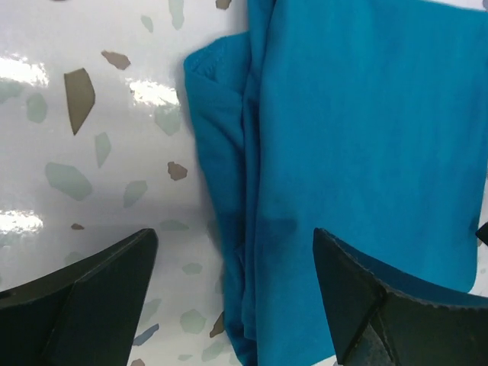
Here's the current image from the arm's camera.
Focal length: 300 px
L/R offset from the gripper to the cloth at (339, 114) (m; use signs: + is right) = +0.061
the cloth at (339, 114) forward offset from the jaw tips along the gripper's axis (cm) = 6.4
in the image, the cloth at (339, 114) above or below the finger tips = above
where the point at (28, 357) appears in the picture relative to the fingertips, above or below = below
